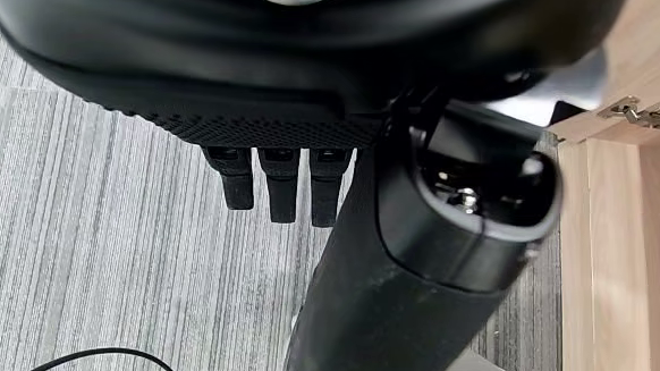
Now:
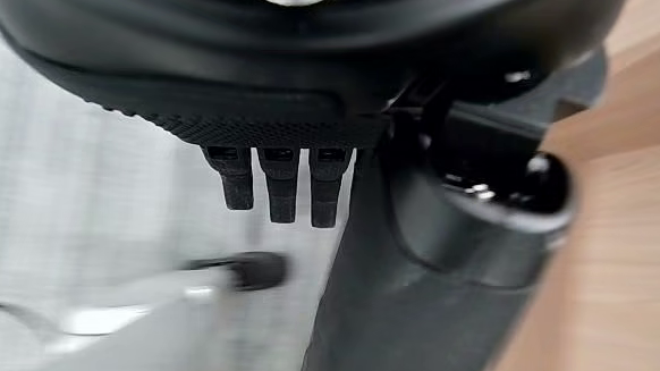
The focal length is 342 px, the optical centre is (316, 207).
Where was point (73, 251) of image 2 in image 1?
[238, 273]
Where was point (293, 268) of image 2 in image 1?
hidden
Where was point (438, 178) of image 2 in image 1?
on the gripper
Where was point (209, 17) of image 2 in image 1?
on the gripper
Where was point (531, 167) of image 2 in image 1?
on the gripper
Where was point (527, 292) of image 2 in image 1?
on the gripper
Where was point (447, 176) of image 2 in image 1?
on the gripper
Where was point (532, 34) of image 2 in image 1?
on the gripper
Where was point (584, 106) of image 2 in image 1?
on the gripper
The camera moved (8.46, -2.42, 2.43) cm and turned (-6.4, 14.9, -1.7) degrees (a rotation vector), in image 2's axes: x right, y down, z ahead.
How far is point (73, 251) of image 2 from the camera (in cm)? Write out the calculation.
In image 1: (238, 273)
Lens distortion: small
With the camera's turn undone = (238, 273) rotated by (6.4, -14.9, 1.7) degrees = (137, 235)
Shift in x = 137 - 73 = 64 px
Pixels from centre = 137 - 316 = -179 px
Depth = (focal length * move right - pixels from centre * move ahead) / shift = (342 * 8.46 - (-179) * 2.43) / 64 = (2893.32 - (-434.97)) / 64 = 3328.29 / 64 = 52.0 cm
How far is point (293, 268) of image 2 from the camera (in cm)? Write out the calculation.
In image 1: hidden, so can't triangulate
Depth by eye ~ 60.8 cm
